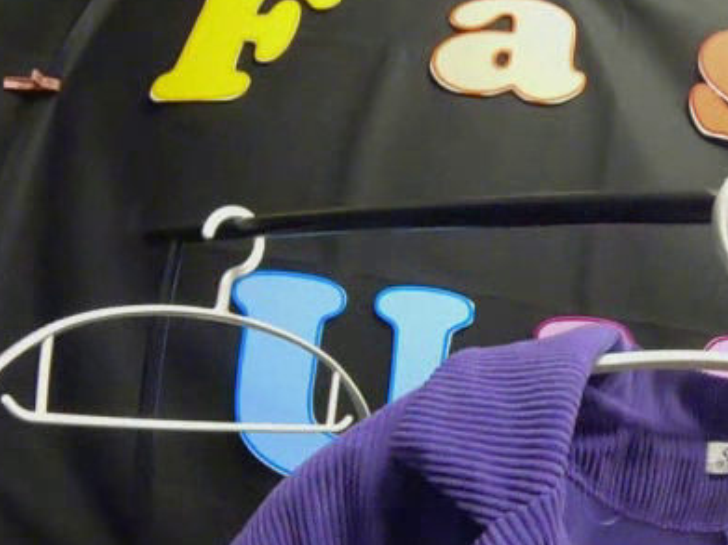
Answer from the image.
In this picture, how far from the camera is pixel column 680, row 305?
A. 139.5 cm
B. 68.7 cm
B
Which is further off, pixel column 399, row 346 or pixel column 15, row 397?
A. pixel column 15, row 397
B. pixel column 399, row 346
A
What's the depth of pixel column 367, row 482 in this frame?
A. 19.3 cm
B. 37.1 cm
A
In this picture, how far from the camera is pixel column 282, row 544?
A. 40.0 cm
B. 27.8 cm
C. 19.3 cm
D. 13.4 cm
C
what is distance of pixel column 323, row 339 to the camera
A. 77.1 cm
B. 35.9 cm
A
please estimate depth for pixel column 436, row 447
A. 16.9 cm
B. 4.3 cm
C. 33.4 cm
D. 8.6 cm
A
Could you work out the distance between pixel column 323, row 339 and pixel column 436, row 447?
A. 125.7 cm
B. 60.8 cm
B
